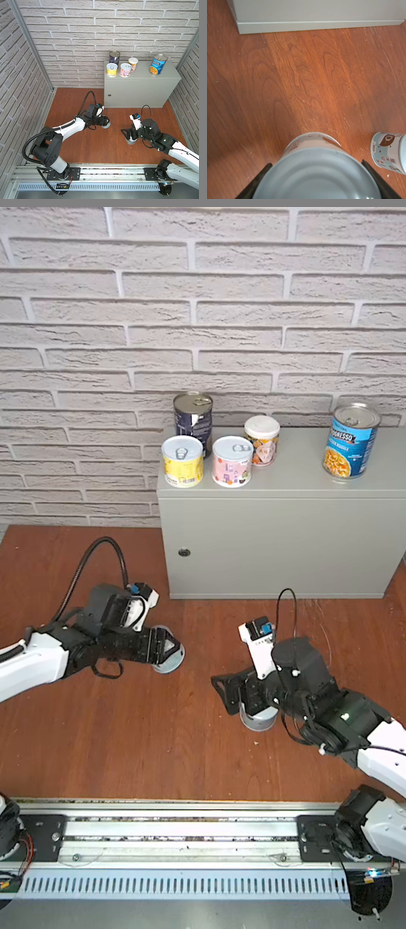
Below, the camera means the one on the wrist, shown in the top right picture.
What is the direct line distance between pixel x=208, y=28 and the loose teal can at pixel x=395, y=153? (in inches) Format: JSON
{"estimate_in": 13.8}
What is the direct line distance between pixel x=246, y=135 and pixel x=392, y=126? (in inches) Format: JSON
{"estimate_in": 13.4}
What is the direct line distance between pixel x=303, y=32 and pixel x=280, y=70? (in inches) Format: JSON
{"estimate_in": 3.7}
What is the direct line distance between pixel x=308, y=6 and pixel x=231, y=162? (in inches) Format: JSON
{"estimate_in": 9.3}
